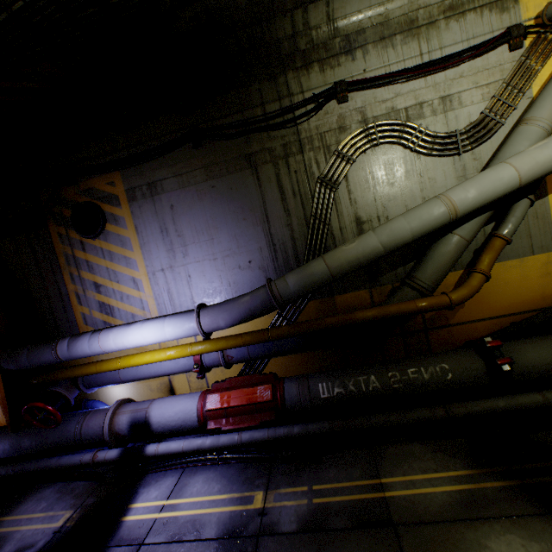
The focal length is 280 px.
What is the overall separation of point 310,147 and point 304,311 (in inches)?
131

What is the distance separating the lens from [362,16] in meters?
5.04

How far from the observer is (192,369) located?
5301 millimetres

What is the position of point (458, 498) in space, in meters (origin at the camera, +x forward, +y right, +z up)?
(3.05, 2.02, -2.46)

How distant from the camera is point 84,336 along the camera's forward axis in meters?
5.28

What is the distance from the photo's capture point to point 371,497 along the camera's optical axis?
10.8 ft

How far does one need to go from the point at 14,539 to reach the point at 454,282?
8.17 meters

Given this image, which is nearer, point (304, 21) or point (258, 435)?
point (258, 435)

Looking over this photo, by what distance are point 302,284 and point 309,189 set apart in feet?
7.02

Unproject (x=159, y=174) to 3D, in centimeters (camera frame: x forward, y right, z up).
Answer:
(591, -250, 217)

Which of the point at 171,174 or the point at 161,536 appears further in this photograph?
the point at 171,174

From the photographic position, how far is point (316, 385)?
4797mm

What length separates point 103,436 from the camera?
17.4 ft

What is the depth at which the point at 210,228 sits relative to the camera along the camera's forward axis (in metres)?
5.90

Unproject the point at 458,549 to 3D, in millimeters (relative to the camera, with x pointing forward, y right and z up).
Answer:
(2590, 1712, -2570)

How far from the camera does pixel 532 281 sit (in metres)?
5.21

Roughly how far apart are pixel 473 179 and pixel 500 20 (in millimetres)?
3227

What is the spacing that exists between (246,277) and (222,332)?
53.7 inches

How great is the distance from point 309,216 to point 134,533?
5552 millimetres

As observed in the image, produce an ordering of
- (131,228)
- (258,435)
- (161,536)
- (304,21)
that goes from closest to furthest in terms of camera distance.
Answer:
(161,536)
(258,435)
(304,21)
(131,228)

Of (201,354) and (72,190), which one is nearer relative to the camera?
(201,354)

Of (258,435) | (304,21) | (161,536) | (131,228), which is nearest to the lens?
(161,536)

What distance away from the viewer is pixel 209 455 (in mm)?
4566
